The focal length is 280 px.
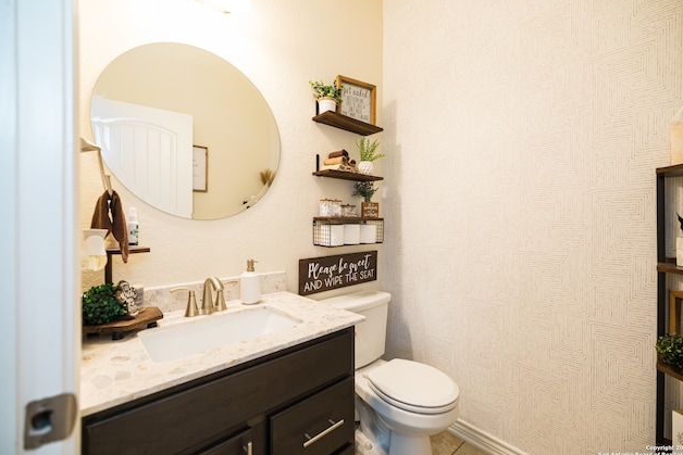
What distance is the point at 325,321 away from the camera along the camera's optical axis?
39.3 inches

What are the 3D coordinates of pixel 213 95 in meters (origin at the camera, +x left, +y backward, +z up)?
(0.56, -1.21, 0.58)

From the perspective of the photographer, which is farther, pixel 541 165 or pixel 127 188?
pixel 541 165

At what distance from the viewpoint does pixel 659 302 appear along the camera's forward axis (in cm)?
98

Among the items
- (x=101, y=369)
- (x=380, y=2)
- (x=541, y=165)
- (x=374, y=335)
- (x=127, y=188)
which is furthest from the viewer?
(x=380, y=2)

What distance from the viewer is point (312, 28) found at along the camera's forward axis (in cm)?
156

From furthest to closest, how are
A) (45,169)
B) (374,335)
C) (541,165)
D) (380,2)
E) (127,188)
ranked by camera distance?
(380,2)
(374,335)
(541,165)
(127,188)
(45,169)

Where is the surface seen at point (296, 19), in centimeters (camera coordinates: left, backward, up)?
(24, -149, 113)

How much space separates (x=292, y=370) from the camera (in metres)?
0.83

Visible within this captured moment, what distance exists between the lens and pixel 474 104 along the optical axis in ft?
4.86

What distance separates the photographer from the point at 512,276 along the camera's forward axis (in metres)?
1.35

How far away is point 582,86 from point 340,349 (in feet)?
4.79

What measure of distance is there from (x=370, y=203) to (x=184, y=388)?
1335 mm

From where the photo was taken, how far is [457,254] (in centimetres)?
156

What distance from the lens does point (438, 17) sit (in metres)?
1.62

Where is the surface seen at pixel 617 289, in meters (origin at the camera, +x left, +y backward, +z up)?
(-1.10, -1.09, -0.25)

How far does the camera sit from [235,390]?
2.38 ft

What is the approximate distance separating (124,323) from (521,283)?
1.61 metres

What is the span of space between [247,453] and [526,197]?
1473mm

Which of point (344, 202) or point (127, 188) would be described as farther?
point (344, 202)

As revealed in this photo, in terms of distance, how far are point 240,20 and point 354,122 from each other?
2.37 ft

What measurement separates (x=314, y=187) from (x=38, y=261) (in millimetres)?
1284
